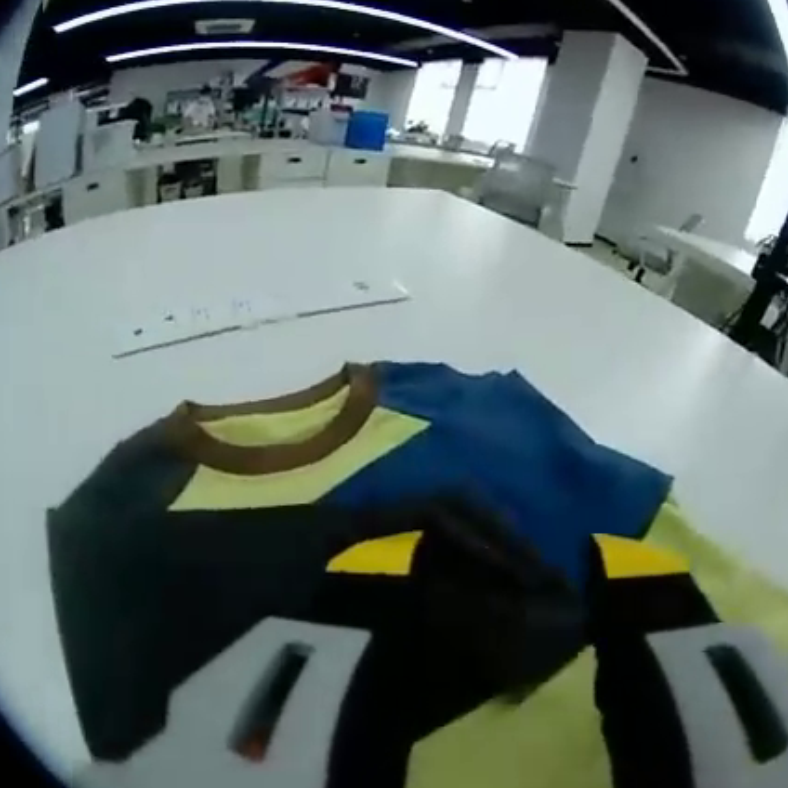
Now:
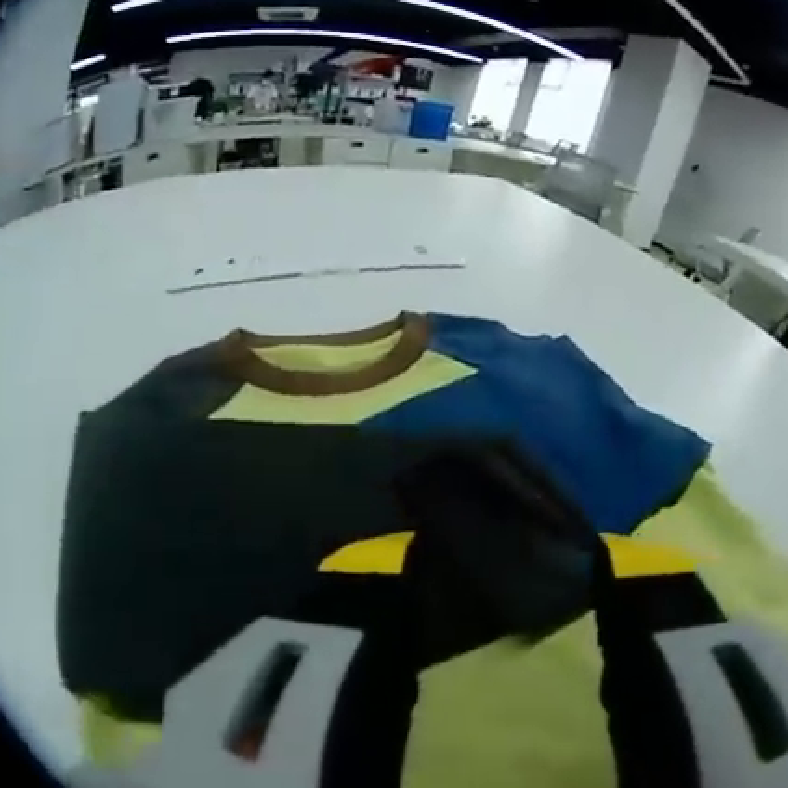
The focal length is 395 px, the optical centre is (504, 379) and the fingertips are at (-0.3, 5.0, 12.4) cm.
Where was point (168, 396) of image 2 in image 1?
[125, 488]
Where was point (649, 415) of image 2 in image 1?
[609, 453]
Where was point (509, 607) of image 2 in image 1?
[493, 671]
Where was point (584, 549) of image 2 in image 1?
[557, 605]
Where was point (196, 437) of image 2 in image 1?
[159, 532]
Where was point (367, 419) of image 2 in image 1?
[324, 494]
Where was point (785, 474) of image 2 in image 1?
[749, 487]
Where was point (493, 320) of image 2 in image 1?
[439, 363]
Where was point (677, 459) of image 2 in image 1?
[642, 497]
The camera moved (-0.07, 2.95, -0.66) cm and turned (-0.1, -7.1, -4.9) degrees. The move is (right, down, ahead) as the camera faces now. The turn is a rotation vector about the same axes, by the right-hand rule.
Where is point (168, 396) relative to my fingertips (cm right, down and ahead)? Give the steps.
Same point in image 1: (125, 488)
Lens distortion: too large to triangulate
Estimated depth ≈ 15.3 cm
Right of the camera ≈ -18.0 cm
Down from the camera ≈ 0.9 cm
Offset = (right, down, depth) − fingertips = (-18.0, 0.9, 15.3) − (-0.3, 5.0, 12.4) = (-17.7, -4.1, 2.9) cm
Between the fingers? no
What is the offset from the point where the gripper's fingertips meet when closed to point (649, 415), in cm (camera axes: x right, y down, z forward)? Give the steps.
Same point in image 1: (609, 453)
Lens distortion: small
With the camera's turn undone = (609, 453) rotated by (0.1, 7.1, 4.9) degrees = (656, 467)
Parallax in y = 467 − 415 = 52 px
Pixels from centre = 467 − 379 = 88 px
Depth = (focal length × move down − pixels from centre × move ahead) ÷ parallax = (395 × 2.95 − 88 × (-0.66)) ÷ 52 = (1165.25 − (-58.08)) ÷ 52 = 1223.33 ÷ 52 = 23.5 cm
Right of the camera ≈ 9.1 cm
Down from the camera ≈ 2.3 cm
Offset = (right, down, depth) − fingertips = (9.1, 2.3, 23.5) − (-0.3, 5.0, 12.4) = (9.4, -2.7, 11.1) cm
Between the fingers? no
